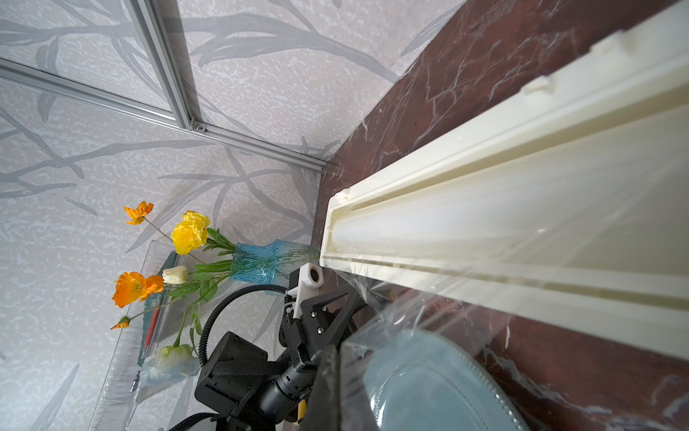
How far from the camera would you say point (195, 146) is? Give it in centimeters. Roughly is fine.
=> about 68 cm
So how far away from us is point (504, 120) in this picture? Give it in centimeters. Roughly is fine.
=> about 10 cm
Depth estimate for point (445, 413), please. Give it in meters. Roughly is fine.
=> about 0.19 m
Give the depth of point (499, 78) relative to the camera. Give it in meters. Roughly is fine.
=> about 0.21 m
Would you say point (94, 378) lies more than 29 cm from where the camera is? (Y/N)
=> Y
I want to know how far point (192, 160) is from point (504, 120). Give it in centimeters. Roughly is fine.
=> about 75 cm
